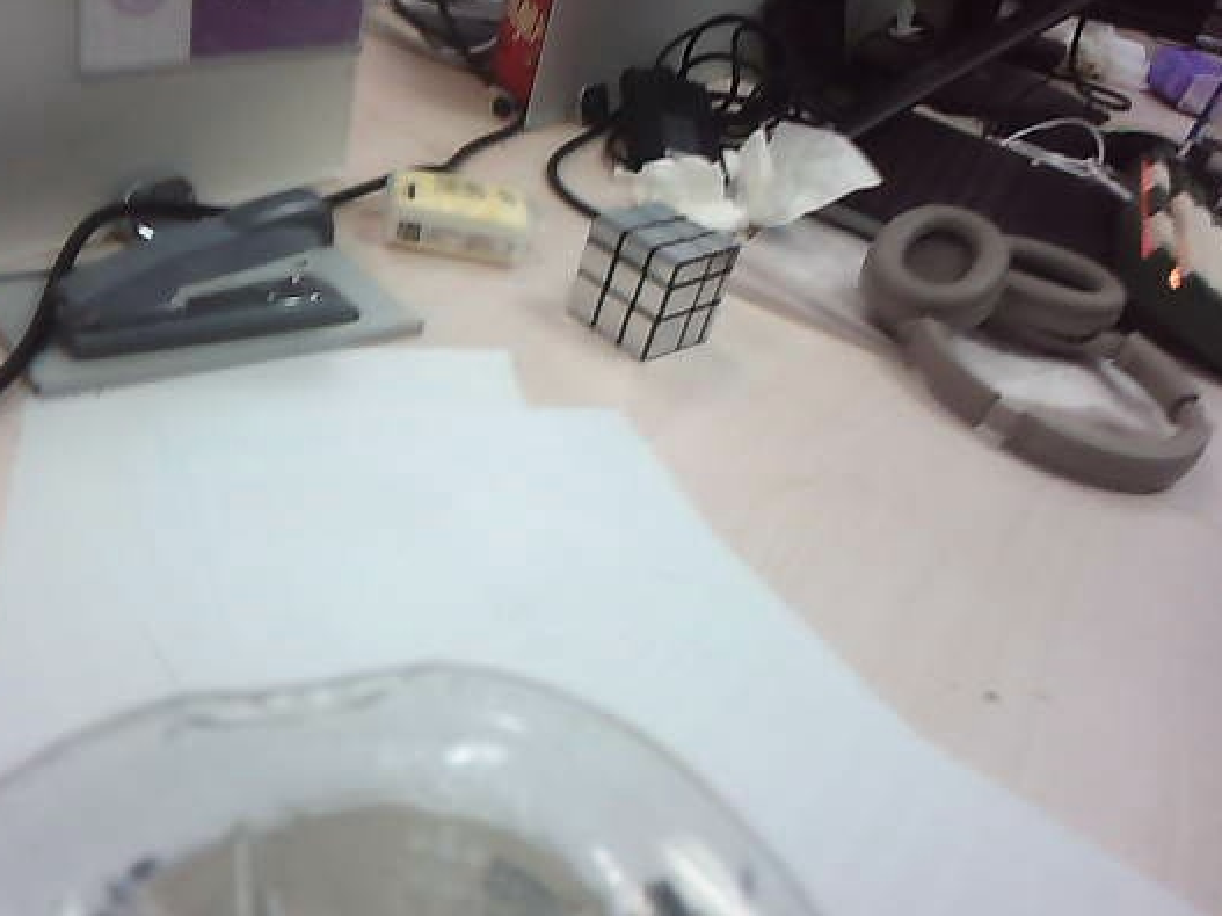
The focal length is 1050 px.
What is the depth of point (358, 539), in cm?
38.8
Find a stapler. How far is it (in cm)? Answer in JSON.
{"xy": [223, 277], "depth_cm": 45.4}
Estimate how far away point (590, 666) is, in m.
0.362
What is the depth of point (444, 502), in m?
0.417
